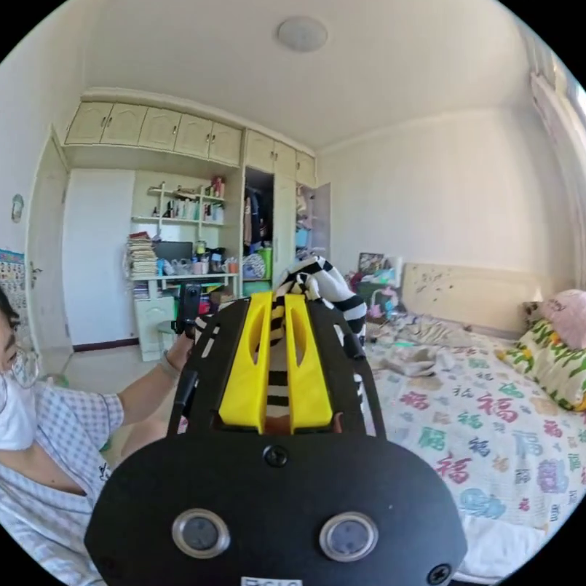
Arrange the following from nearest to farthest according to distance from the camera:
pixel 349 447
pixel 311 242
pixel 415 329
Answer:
pixel 349 447
pixel 415 329
pixel 311 242

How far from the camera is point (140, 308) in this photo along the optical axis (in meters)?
1.537

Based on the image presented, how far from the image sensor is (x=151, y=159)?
60.73 inches

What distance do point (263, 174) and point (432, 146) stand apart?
196.3cm

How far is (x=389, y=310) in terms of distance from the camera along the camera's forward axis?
178.7 centimetres

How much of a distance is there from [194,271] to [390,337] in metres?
1.859

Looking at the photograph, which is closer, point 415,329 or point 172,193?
point 415,329

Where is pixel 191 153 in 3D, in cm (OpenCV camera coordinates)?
(-101.0, -144.7, 166.2)

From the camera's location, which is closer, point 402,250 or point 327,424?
point 327,424

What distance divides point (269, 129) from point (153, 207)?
1.732 meters

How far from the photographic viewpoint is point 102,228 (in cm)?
155.3

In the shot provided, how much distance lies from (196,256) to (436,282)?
2.519 meters

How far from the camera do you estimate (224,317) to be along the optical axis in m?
0.095

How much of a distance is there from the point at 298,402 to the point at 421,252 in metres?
2.261

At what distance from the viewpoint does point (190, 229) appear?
7.105 feet

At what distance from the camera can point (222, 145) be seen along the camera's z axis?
1863 mm

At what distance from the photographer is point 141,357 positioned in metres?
1.674

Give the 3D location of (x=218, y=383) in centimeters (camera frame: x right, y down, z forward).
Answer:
(-2.6, 3.2, 6.5)

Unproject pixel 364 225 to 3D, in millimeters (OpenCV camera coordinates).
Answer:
(859, -804, 2311)

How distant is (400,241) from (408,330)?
3.469ft

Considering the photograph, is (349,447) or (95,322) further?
(95,322)

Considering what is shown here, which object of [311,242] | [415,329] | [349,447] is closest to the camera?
[349,447]

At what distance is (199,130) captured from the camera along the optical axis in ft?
5.428
